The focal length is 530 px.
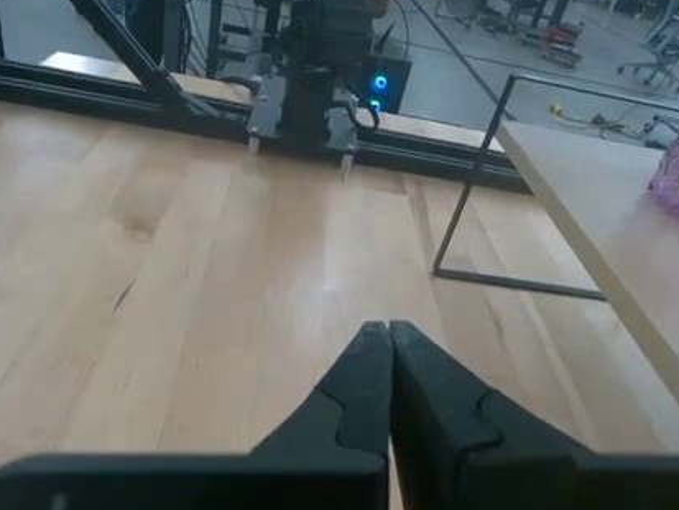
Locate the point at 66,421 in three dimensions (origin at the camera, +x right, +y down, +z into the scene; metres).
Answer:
(-0.147, 0.090, 0.284)

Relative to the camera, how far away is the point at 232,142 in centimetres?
59.2

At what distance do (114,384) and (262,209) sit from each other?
0.226 m

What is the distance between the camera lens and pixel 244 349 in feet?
1.153

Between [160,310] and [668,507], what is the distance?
36.2 cm

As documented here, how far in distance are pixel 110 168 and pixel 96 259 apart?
137 millimetres

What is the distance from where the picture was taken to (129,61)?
554 millimetres

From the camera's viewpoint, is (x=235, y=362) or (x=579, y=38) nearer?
(x=235, y=362)

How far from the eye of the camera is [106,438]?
0.281 meters

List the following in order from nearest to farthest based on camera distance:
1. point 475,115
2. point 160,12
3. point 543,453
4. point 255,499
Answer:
point 255,499, point 543,453, point 160,12, point 475,115

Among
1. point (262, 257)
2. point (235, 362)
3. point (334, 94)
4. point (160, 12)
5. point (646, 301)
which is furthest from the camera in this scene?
point (160, 12)

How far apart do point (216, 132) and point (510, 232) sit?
1.091 feet

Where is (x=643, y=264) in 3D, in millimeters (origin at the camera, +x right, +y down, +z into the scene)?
(140, 4, 245)

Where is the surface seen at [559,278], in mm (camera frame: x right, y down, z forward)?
(207, 23, 502)

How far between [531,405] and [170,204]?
1.095 ft

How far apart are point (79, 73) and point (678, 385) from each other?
0.650 meters

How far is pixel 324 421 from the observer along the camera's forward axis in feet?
0.220

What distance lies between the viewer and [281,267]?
43.0 cm

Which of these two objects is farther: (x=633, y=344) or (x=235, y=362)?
(x=633, y=344)

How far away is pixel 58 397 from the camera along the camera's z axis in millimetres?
295

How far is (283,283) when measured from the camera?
16.35 inches

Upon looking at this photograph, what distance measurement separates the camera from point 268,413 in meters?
0.314

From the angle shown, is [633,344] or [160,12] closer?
[633,344]
